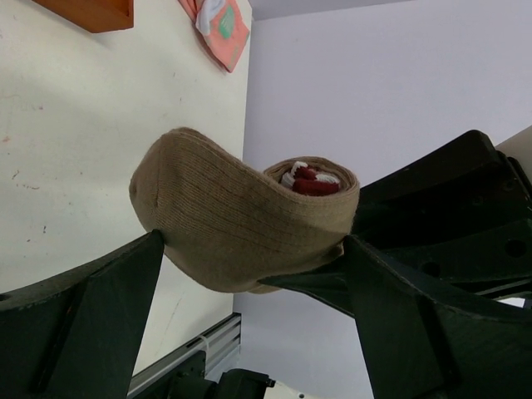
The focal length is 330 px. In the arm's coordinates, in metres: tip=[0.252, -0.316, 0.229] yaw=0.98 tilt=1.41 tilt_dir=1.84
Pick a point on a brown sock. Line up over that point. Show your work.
Brown sock: pixel (235, 229)
Going straight down, the gripper lands at: (251, 240)
Gap right in the image ≈ -0.022 m
Gap up in the image ≈ 0.008 m
Image right, in the arm's axes = (cos(yaw), sin(yaw)) = (cos(0.98), sin(0.98)) = (0.557, 0.830)
Image up, in the arm's axes = (-sin(yaw), cos(yaw)) = (-0.830, 0.557)
Move = gap right · image right + gap up · image up = -0.022 · (0.557, 0.830) + 0.008 · (-0.830, 0.557) = (-0.019, -0.014) m
Target = tip + move = (0.252, -0.316) + (-0.019, -0.014) = (0.233, -0.330) m
Length of the move = √((-0.019)² + (-0.014)²) = 0.024 m
Lined up already (within 0.02 m)? 0.024 ≥ 0.02, so no
